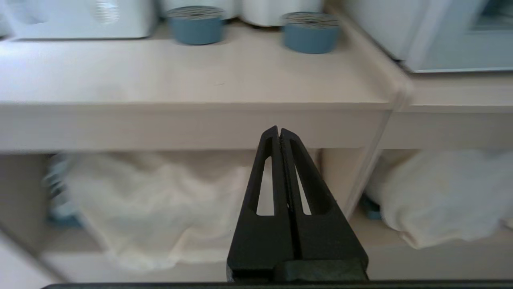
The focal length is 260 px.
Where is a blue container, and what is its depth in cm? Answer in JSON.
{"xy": [194, 21], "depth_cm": 52.3}
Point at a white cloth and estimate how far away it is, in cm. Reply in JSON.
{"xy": [441, 191], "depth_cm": 71.4}
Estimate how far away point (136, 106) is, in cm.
39.3
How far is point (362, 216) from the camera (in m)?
0.818
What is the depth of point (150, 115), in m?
0.407
